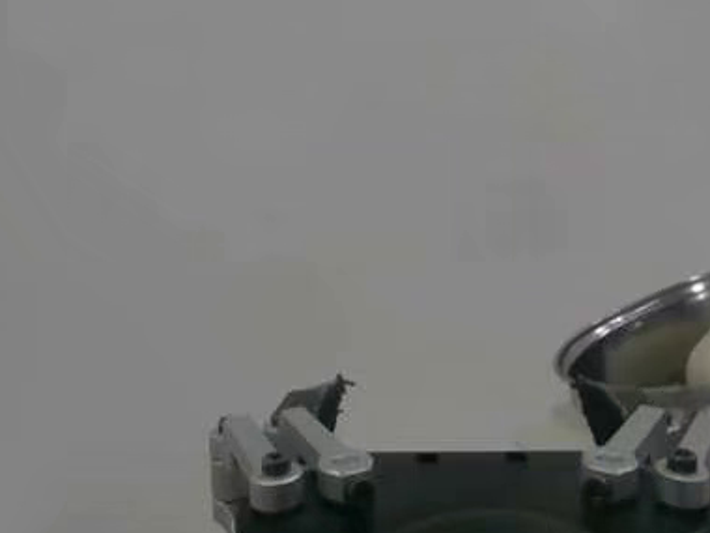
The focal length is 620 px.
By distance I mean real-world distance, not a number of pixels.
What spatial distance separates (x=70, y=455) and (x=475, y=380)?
1.328ft

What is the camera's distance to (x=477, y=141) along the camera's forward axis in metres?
0.608

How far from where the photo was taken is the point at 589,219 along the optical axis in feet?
2.001

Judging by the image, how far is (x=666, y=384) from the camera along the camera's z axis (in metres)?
0.428

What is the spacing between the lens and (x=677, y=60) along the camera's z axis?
0.599 metres

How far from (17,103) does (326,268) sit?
0.326m

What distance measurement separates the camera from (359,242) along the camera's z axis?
2.030 feet

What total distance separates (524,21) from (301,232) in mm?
309

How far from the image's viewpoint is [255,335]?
2.057 feet

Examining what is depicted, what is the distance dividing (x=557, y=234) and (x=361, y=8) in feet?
0.984

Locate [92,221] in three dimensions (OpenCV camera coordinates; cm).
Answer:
(-24.8, -4.3, 61.9)

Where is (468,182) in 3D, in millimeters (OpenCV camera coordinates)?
(115, -85, 612)

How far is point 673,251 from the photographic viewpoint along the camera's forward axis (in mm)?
610

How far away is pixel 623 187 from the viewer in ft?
1.991

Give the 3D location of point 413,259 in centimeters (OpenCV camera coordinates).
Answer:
(6.1, -0.8, 61.9)

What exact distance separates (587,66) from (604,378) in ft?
1.164

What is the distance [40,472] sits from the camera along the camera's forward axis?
638 millimetres

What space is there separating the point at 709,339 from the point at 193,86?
1.650ft
